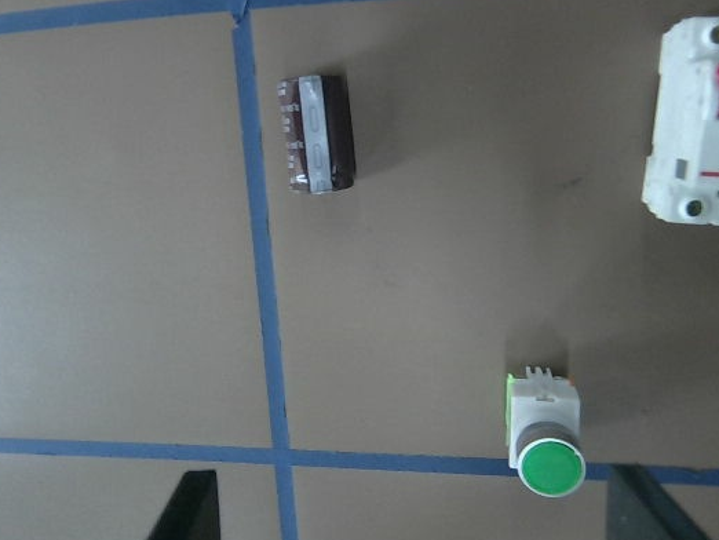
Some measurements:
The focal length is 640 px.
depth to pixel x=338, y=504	359 mm
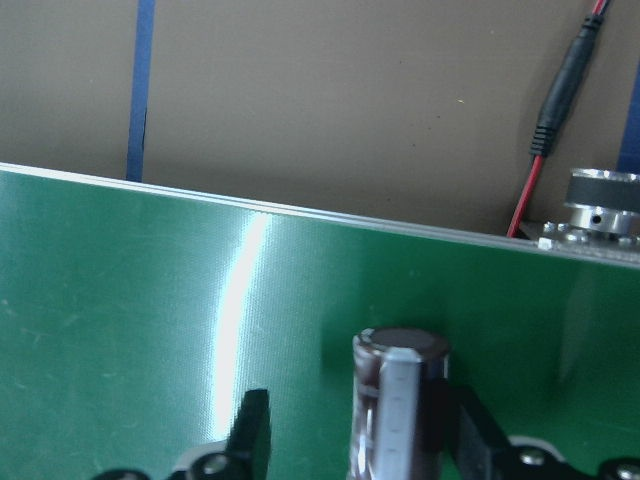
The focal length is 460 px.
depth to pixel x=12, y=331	209 mm
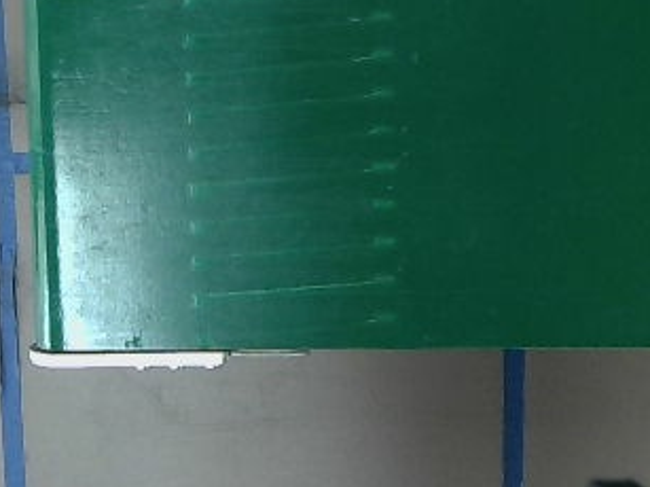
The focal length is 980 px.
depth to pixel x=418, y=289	407 mm
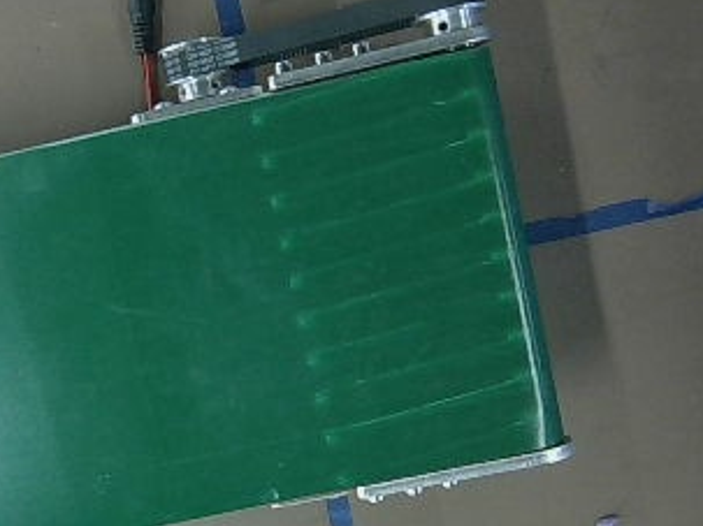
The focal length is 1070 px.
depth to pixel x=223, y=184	396 mm
